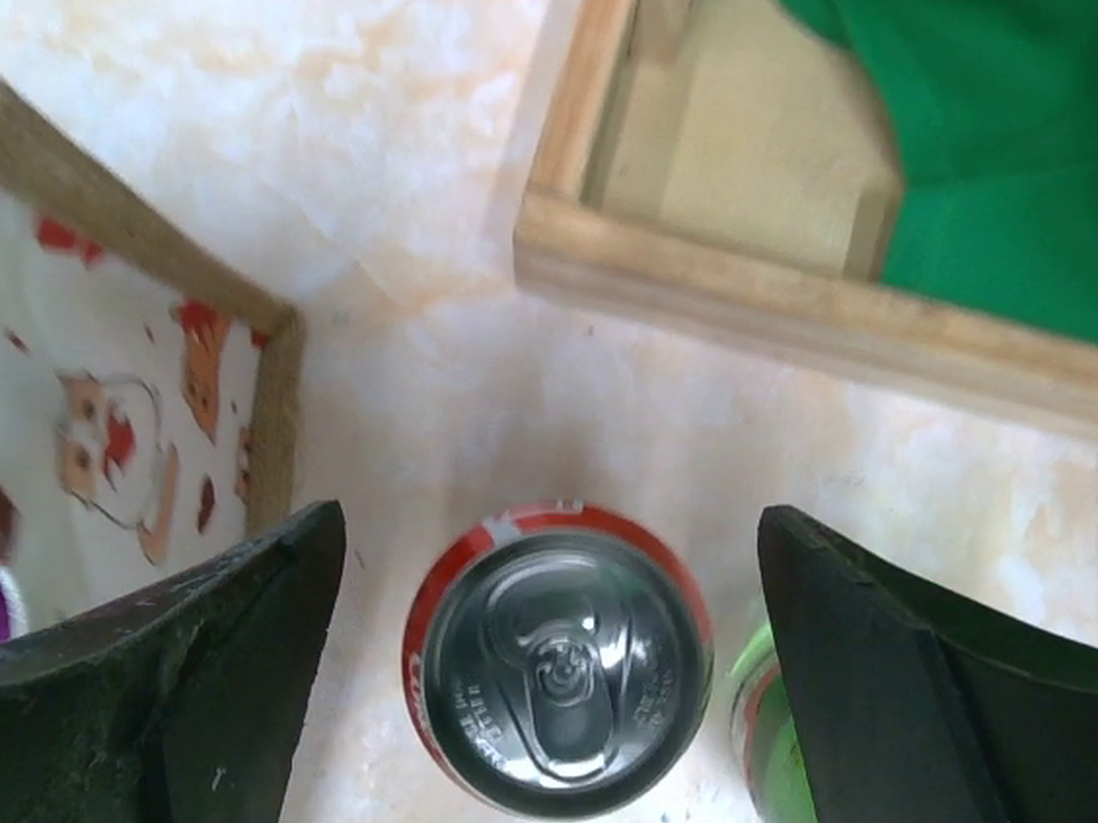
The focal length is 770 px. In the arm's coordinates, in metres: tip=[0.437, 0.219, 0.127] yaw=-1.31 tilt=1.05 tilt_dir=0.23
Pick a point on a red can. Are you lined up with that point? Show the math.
Red can: at (557, 668)
Going straight down, the gripper lands at: (553, 520)
Offset right in the picture ≈ 0.001 m
Offset up in the picture ≈ -0.028 m
Picture right, in the arm's axes = (cos(yaw), sin(yaw)) = (cos(-1.31), sin(-1.31)) = (0.258, -0.966)
Picture up, in the arm's axes = (-sin(yaw), cos(yaw)) = (0.966, 0.258)
Move = offset right × picture right + offset up × picture up = 0.001 × (0.258, -0.966) + (-0.028) × (0.966, 0.258) = (-0.027, -0.008) m
Target = tip + move = (0.437, 0.219) + (-0.027, -0.008) = (0.410, 0.211) m
Distance to move = √((-0.027)² + (-0.008)²) = 0.028 m
Lined up (within 0.02 m)? 0.028 ≥ 0.02, so no
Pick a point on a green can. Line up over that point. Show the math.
Green can: at (758, 722)
Going straight down, the gripper lands at: (553, 520)
Offset right in the picture ≈ 0.062 m
Offset up in the picture ≈ -0.054 m
Picture right, in the arm's axes = (cos(yaw), sin(yaw)) = (cos(-1.31), sin(-1.31)) = (0.258, -0.966)
Picture up, in the arm's axes = (-sin(yaw), cos(yaw)) = (0.966, 0.258)
Move = offset right × picture right + offset up × picture up = 0.062 × (0.258, -0.966) + (-0.054) × (0.966, 0.258) = (-0.036, -0.074) m
Target = tip + move = (0.437, 0.219) + (-0.036, -0.074) = (0.401, 0.145) m
Distance to move = √((-0.036)² + (-0.074)²) = 0.082 m
Lined up already (within 0.02 m)? 0.082 ≥ 0.02, so no
